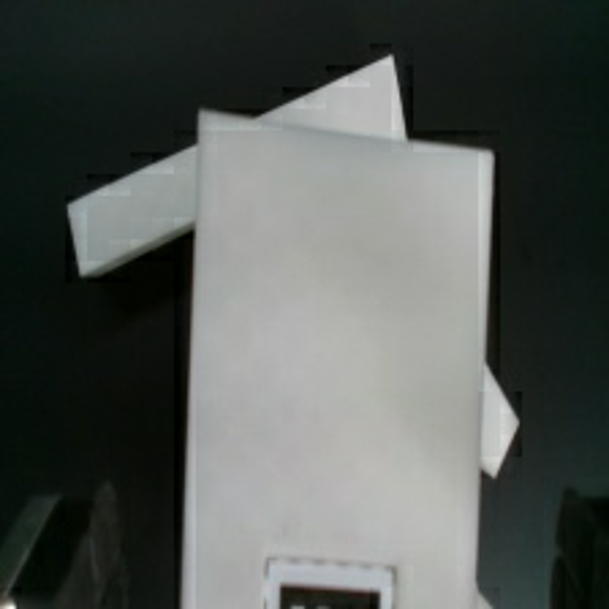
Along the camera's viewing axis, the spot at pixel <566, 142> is 27.7 cm out.
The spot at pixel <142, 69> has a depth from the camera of 24.2 cm.
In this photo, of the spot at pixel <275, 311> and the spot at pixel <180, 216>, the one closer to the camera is the spot at pixel <275, 311>.
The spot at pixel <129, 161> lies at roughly 24.1 cm from the camera.
